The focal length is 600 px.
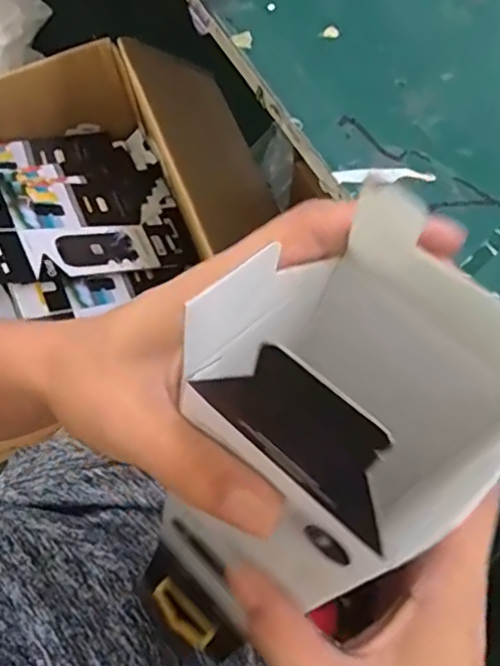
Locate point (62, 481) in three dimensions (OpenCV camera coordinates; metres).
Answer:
(-0.155, 0.122, 0.480)

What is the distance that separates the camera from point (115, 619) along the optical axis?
345 mm

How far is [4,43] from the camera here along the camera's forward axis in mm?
975

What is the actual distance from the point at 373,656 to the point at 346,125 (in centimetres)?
34.3

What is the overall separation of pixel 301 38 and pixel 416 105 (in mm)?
102

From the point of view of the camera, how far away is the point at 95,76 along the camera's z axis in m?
0.859

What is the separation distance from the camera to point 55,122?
0.911 meters

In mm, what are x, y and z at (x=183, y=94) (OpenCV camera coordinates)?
(-103, -356, 895)

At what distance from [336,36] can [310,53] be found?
0.95 inches

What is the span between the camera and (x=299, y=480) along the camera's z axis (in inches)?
6.10

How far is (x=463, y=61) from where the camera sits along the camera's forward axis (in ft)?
1.479

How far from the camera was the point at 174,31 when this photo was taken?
66.94 inches

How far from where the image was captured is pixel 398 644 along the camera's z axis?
218 mm

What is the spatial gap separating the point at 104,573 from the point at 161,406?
0.742 feet

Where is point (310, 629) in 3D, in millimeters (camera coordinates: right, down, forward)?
(21, 107, 218)

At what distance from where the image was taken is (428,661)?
0.707ft
